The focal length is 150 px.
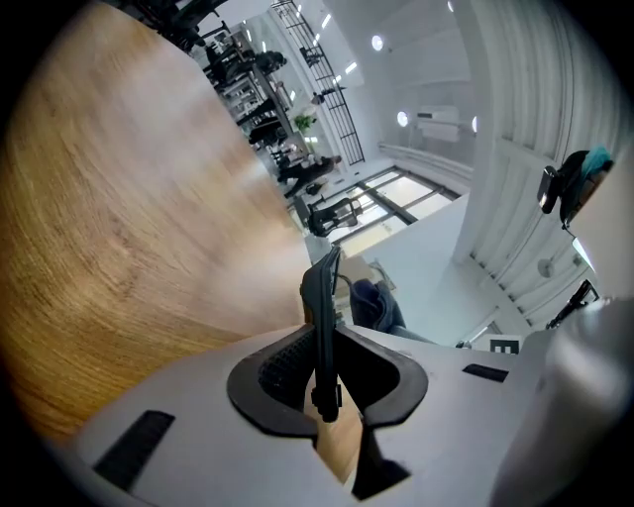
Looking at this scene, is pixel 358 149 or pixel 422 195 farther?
pixel 358 149

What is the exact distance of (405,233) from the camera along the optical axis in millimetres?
2926

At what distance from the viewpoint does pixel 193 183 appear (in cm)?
16.0

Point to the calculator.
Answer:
(322, 317)

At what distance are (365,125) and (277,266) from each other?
7.355 meters

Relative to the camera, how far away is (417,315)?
6.321 feet

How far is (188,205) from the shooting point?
14.1 cm

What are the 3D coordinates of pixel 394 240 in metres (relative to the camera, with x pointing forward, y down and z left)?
(2.935, -0.215, -1.544)

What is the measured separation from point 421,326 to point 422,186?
4378mm

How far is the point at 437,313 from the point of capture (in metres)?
1.809

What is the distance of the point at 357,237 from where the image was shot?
3.887 metres

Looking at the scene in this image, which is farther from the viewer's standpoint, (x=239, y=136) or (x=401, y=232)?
(x=401, y=232)

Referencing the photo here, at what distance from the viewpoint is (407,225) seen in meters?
3.470

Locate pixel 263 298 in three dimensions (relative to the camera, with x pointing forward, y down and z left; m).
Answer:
(0.211, 0.073, 0.088)

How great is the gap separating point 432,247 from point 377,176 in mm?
4120

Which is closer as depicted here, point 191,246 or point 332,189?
point 191,246

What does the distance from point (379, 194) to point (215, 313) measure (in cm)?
515.3

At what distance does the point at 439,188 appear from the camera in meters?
3.772
